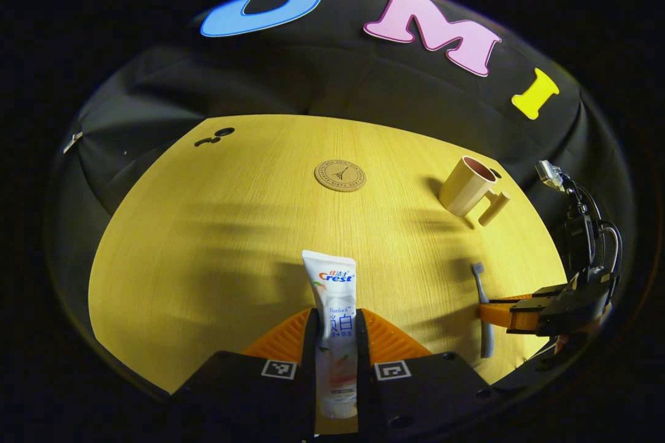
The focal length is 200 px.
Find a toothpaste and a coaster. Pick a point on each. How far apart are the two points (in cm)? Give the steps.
Toothpaste: pixel (334, 307), depth: about 11.9 cm
Coaster: pixel (340, 175), depth: about 33.8 cm
Difference across the image: about 16.1 cm
Depth difference = 33.8 - 11.9 = 21.9 cm
Total distance = sqrt(difference across the image^2 + depth difference^2) = sqrt(16.1^2 + 21.9^2) = 27.2 cm
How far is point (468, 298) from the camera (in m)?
0.23
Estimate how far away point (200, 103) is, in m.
0.35
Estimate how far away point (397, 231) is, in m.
0.28
